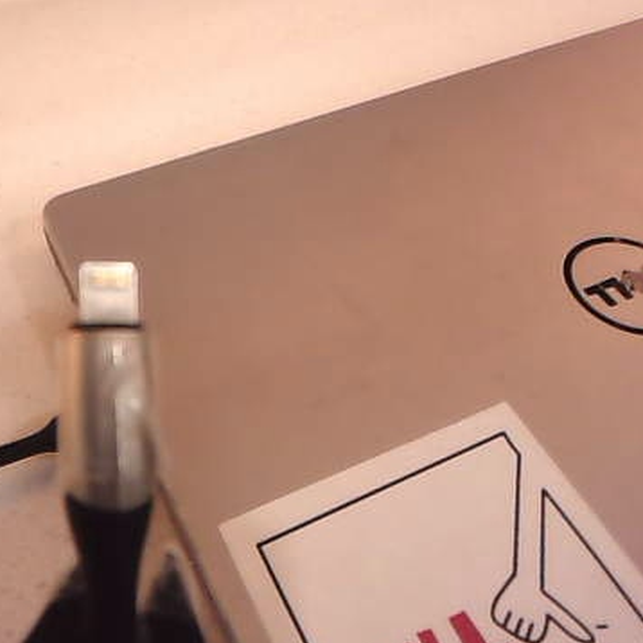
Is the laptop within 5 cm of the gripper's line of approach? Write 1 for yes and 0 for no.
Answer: 0
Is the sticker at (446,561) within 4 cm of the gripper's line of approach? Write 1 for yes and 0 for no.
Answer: 0
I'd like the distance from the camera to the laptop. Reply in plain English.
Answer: The laptop sits about 27.1 cm away.
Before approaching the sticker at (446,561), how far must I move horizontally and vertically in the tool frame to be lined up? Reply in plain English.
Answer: You'd move 6.8 cm right and 8.5 cm down.
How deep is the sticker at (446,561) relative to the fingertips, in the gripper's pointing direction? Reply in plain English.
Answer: Estimated 7.7 cm.
